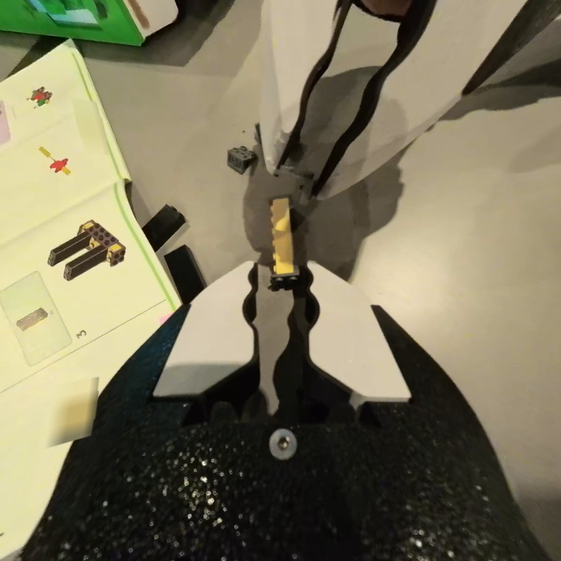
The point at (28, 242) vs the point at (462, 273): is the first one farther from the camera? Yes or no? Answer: yes
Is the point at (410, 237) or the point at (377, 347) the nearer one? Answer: the point at (377, 347)
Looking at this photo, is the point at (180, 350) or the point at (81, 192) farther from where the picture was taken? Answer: the point at (81, 192)
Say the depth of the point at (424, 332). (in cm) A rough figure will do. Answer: 13 cm
